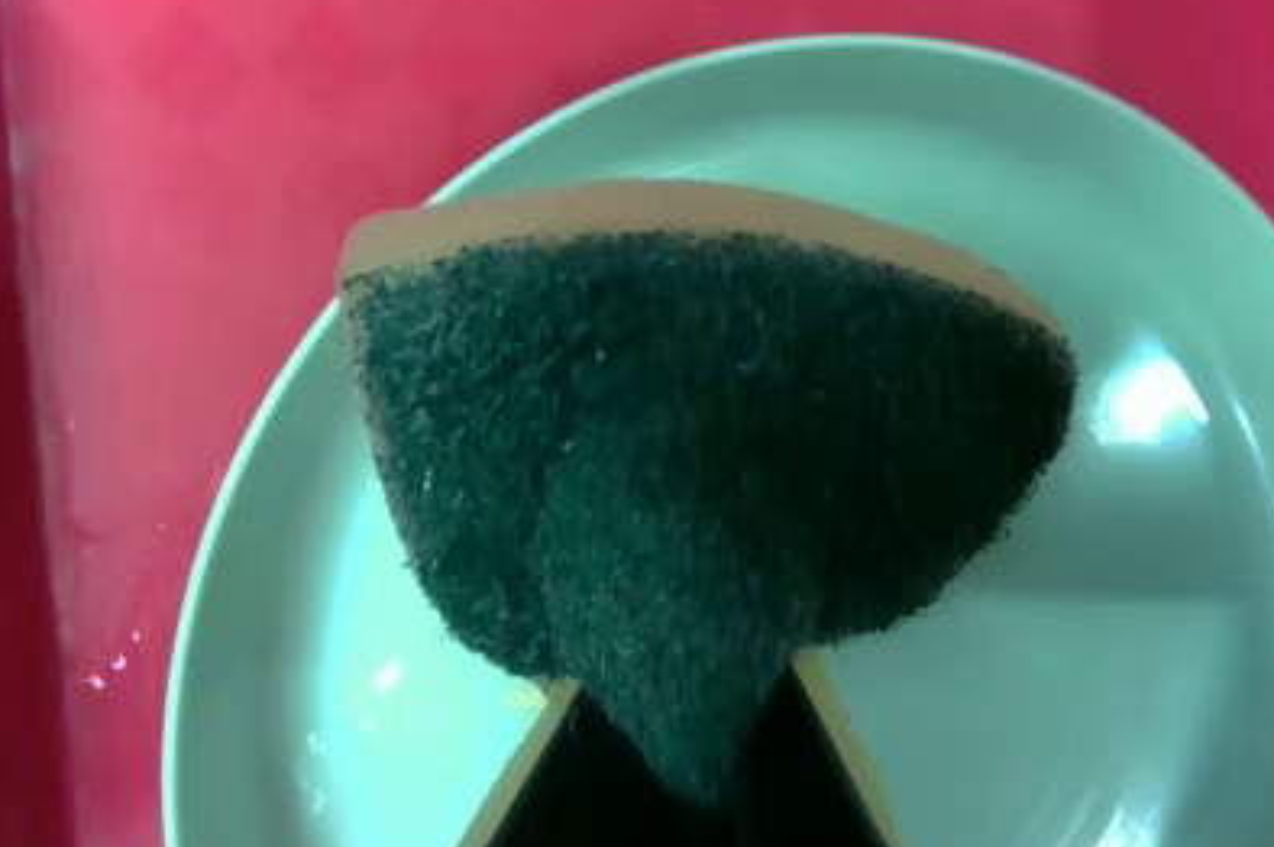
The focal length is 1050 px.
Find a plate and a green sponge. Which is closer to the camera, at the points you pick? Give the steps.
Plate: pixel (1136, 751), depth ≈ 17.4 cm
Green sponge: pixel (719, 428), depth ≈ 7.7 cm
Compare the depths: 7.7 < 17.4
Closer: green sponge
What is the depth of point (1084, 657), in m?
0.172
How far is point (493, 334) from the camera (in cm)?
7.6
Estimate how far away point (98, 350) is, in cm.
13.6
